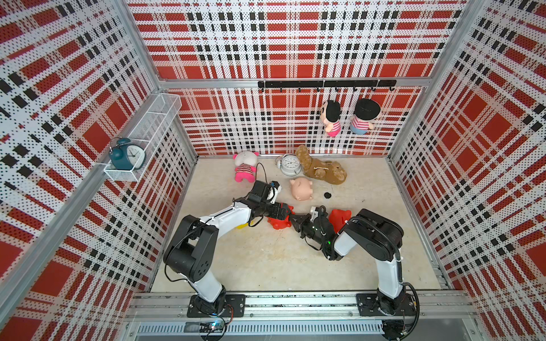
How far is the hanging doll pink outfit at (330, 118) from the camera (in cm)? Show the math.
True size: about 16.5 cm
Opposite edges: (330, 100), (330, 136)
Size in pixels = 136 - 100 = 36 px
Focal length: about 210 px
Distance = focal length * true size / size in pixels = 210 * 16.5 / 36 = 96.2 cm
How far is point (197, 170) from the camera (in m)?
1.198
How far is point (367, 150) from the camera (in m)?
1.257
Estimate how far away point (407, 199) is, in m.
1.097
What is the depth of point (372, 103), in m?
0.953
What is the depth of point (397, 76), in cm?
91.5
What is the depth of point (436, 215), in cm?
92.4
